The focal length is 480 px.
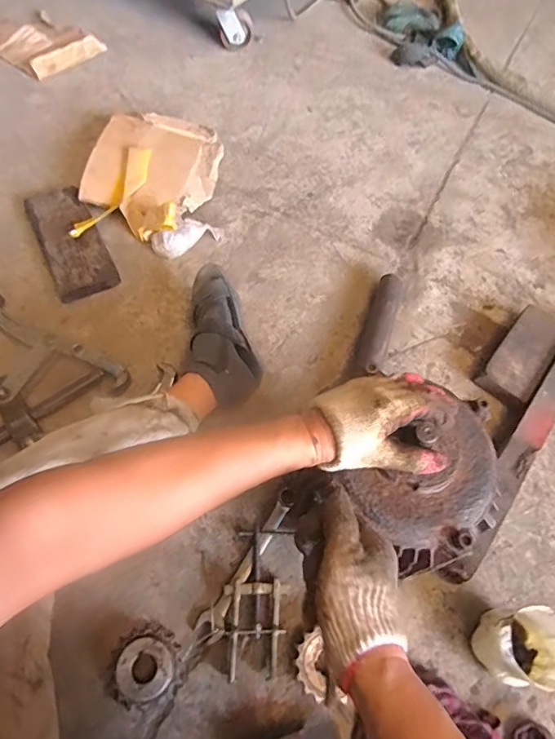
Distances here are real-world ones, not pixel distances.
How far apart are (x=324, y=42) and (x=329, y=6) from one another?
0.254 meters

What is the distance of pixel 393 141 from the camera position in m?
1.280

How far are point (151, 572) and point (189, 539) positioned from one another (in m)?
0.071

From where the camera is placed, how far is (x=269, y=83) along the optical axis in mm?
1393

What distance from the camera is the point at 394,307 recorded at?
0.941 metres

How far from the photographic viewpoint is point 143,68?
4.576 feet

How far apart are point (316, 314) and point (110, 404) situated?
46.7 cm

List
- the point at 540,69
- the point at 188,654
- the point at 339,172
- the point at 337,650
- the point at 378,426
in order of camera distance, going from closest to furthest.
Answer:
the point at 337,650 < the point at 378,426 < the point at 188,654 < the point at 339,172 < the point at 540,69

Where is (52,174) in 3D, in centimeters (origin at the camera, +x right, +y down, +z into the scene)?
(-51.7, -44.7, 109.5)

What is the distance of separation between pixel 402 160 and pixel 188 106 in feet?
2.002

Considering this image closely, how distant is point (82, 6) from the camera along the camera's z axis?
1553 millimetres

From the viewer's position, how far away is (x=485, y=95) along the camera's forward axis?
4.699ft

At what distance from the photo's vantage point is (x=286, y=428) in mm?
451

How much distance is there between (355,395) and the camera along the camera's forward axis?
1.534 feet

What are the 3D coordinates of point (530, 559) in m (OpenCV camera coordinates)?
(0.408, 0.308, 0.770)

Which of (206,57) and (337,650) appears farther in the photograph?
(206,57)

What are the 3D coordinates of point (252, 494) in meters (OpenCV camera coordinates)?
(-0.040, 0.203, 0.773)

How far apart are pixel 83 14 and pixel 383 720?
1972 mm

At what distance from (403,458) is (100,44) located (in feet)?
5.050

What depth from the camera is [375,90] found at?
1.406m

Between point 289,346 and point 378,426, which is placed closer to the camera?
point 378,426

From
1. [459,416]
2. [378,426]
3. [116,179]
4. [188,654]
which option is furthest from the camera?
[116,179]
